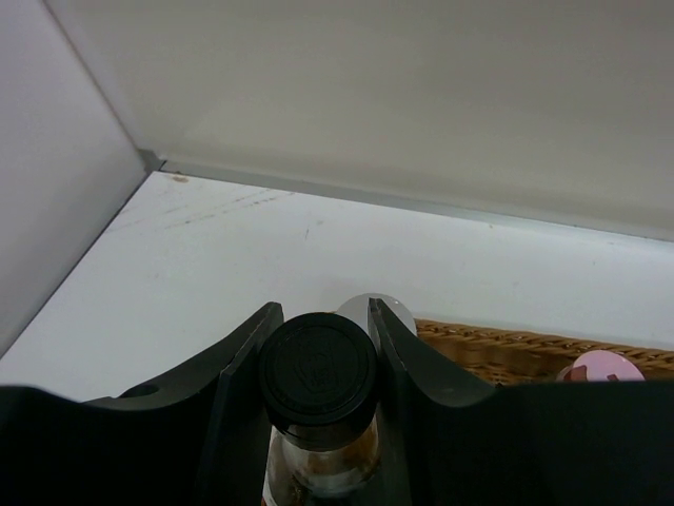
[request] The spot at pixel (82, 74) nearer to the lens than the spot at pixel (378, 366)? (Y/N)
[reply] N
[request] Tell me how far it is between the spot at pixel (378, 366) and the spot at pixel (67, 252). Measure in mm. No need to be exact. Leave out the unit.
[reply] 650
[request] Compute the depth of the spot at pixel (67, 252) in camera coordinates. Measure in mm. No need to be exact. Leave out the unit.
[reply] 607
